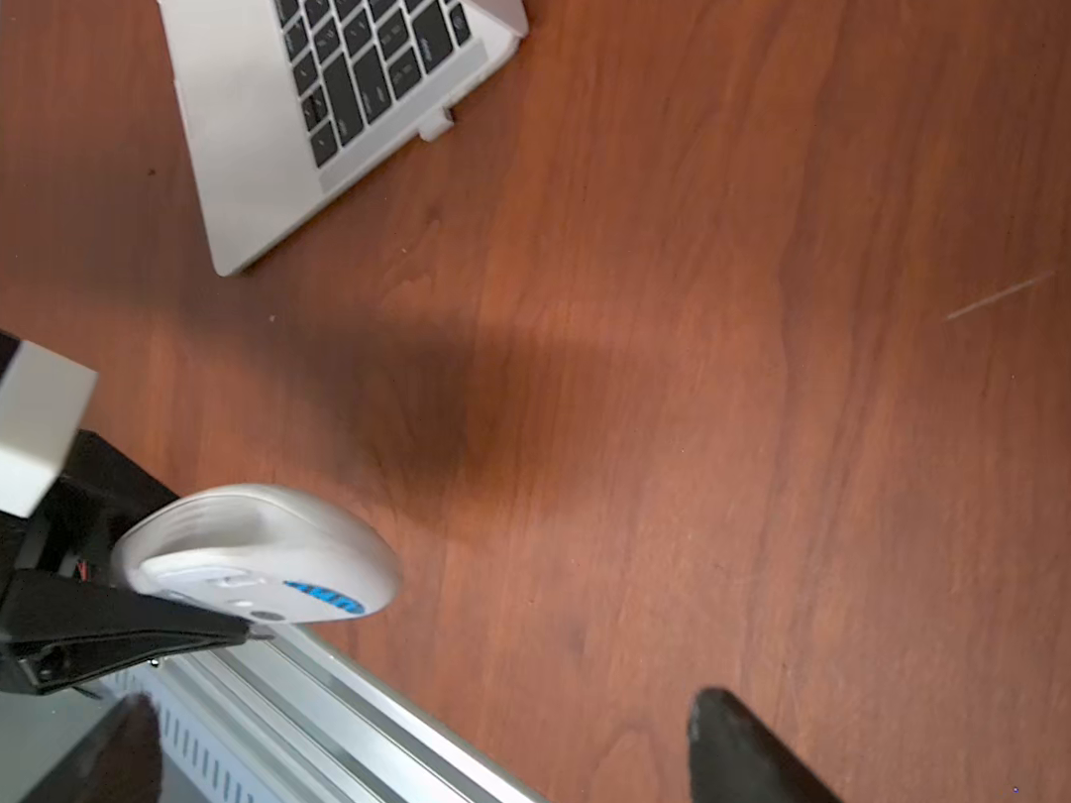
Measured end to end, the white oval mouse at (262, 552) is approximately 9.4 cm.
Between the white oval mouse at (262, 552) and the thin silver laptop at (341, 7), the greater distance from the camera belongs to the thin silver laptop.
